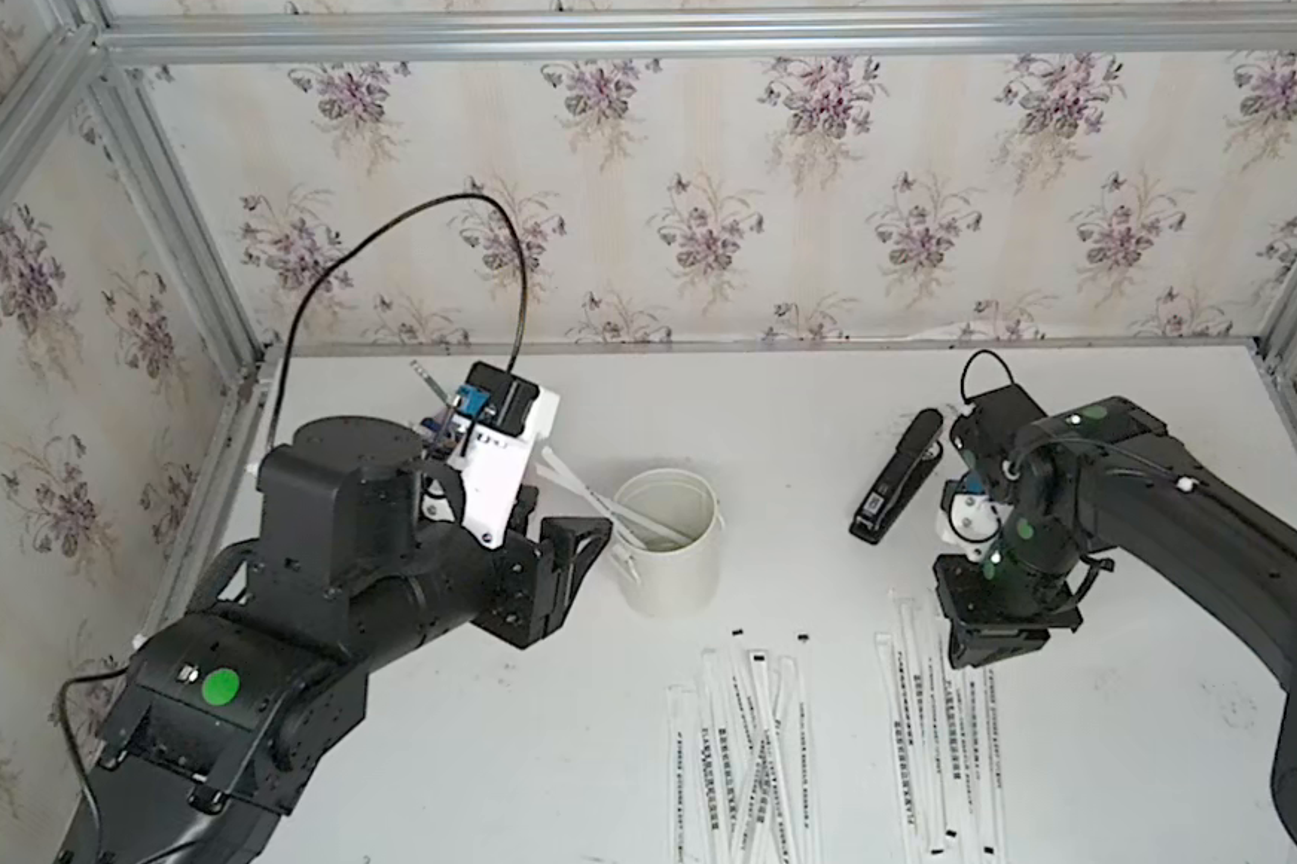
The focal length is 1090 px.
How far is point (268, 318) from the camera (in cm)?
123.1
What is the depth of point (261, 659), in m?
0.45
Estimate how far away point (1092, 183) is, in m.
1.13
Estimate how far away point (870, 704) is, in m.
0.96
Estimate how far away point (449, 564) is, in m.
0.56
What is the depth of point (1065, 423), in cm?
68.0
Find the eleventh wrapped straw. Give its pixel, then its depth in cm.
(803, 689), 95.7 cm
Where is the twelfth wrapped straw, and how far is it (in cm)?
(705, 655), 98.6 cm
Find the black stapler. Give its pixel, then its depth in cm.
(909, 467), 108.7 cm
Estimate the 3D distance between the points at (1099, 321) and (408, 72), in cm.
80.2
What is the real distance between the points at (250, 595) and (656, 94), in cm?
69.8
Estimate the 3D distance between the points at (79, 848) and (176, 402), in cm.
82.3
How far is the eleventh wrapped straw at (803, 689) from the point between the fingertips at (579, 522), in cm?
35.9
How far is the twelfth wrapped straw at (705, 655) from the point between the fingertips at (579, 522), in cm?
34.4
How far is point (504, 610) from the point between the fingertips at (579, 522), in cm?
10.1
